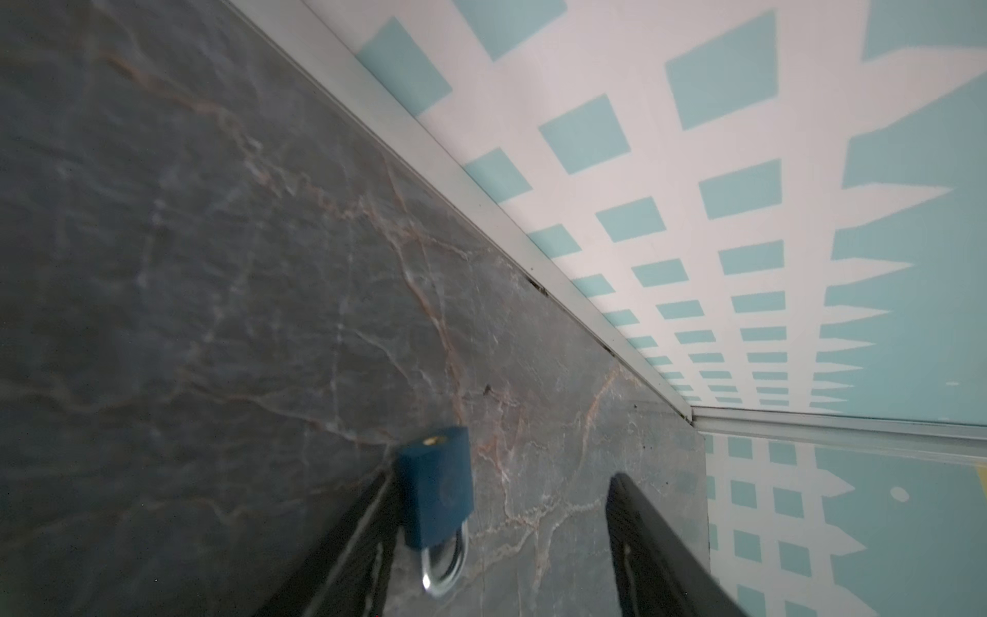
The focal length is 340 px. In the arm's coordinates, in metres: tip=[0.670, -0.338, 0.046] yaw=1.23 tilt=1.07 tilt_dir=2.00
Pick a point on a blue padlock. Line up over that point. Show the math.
Blue padlock: pixel (437, 502)
Where the gripper would land: (496, 497)
Offset right in the image ~ -0.005 m
Offset up in the image ~ -0.004 m
Image right, in the arm's axes = (cos(yaw), sin(yaw)) = (cos(1.23), sin(1.23)) = (0.334, 0.942)
Image up, in the arm's axes = (-sin(yaw), cos(yaw)) = (-0.942, 0.334)
Move = offset right * image right + offset up * image up = -0.005 * (0.334, 0.942) + (-0.004) * (-0.942, 0.334) = (0.002, -0.006) m
Target = tip + move = (0.670, -0.338) + (0.002, -0.006) = (0.672, -0.344) m
Distance to move = sqrt(0.002**2 + (-0.006)**2) = 0.006 m
Lined up before the move (within 0.02 m)? 0.006 < 0.02, so yes
